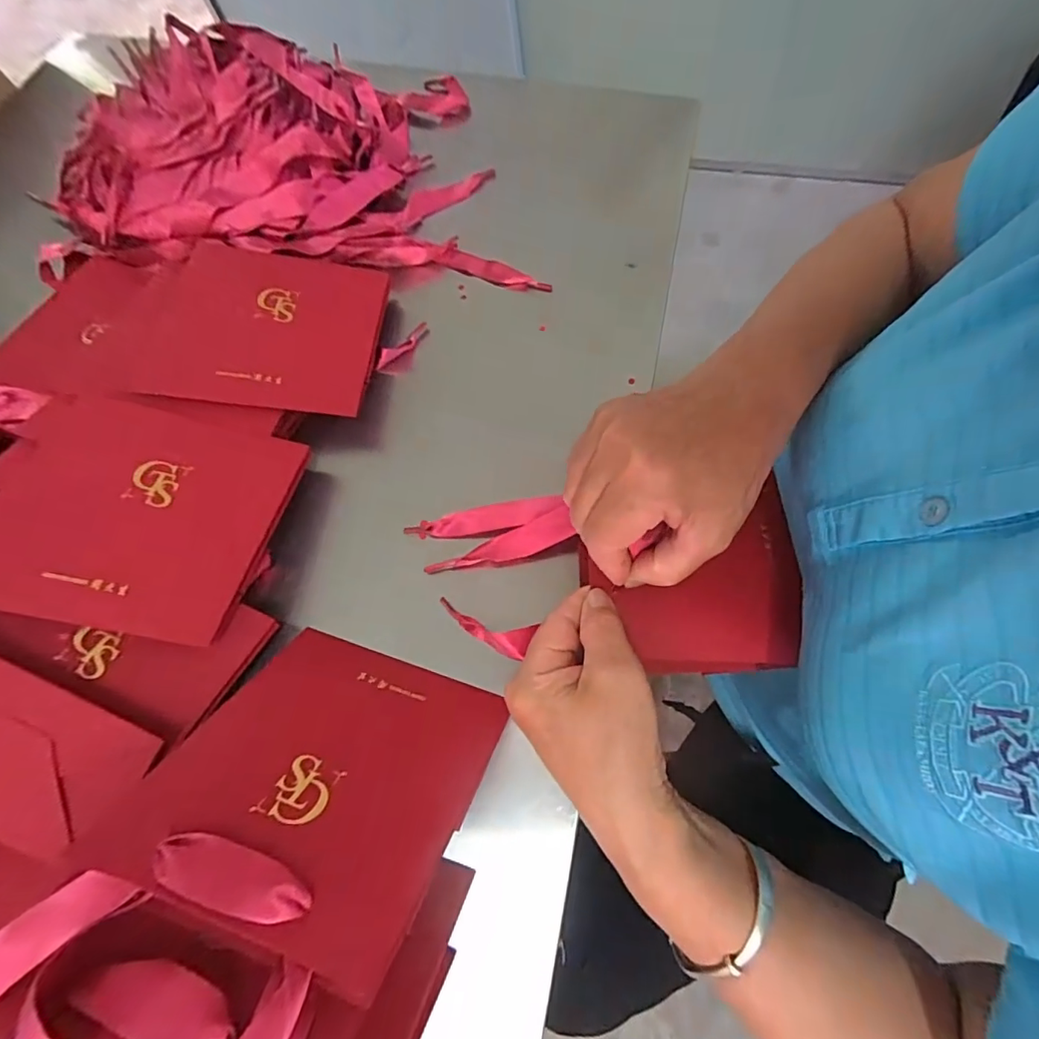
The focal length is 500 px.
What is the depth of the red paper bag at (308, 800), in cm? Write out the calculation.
Edges: (365, 647), (224, 930)
Actual size: about 15.5 cm
Size in the image = sqrt((365 - 224)^2 + (930 - 647)^2) = 316 px
Depth = focal length * actual size / size in the image = 500 * 15.5 / 316 = 24.5 cm
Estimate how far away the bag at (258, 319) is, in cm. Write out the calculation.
Edges: (133, 319), (377, 352)
Actual size: about 17.8 cm
Size in the image = sqrt((377 - 133)^2 + (352 - 319)^2) = 246 px
Depth = focal length * actual size / size in the image = 500 * 17.8 / 246 = 36.2 cm
